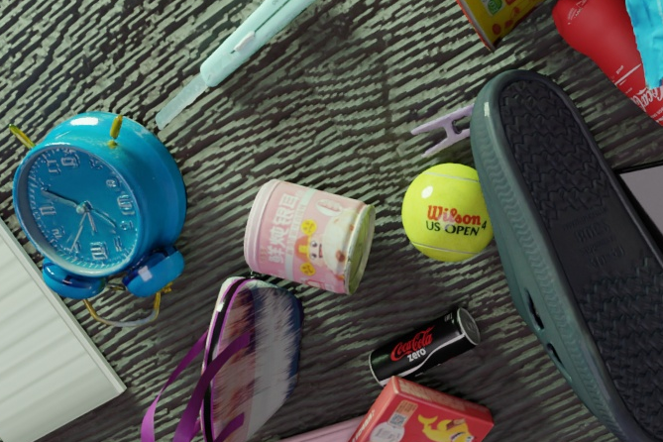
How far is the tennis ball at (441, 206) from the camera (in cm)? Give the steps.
Edges: (446, 163), (446, 262)
Real size ≈ 6.7 cm
Size in the image = 262 - 163 = 99 px
Focal length ≈ 910 px
Distance = focal length × real size / size in the image = 910 × 6.7 / 99 = 61.6 cm
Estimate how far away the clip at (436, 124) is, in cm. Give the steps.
Edges: (413, 134), (473, 102)
Real size ≈ 4.6 cm
Size in the image = √((473 - 413)² + (134 - 102)²) = 68 px
Distance = focal length × real size / size in the image = 910 × 4.6 / 68 = 61.6 cm
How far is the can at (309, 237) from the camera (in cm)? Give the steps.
Edges: (246, 220), (369, 253)
Real size ≈ 8.9 cm
Size in the image = √((369 - 246)² + (253 - 220)²) = 127 px
Distance = focal length × real size / size in the image = 910 × 8.9 / 127 = 63.8 cm
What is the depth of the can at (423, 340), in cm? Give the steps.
Edges: (371, 373), (475, 321)
Real size ≈ 8.7 cm
Size in the image = √((475 - 371)² + (373 - 321)²) = 116 px
Distance = focal length × real size / size in the image = 910 × 8.7 / 116 = 68.2 cm
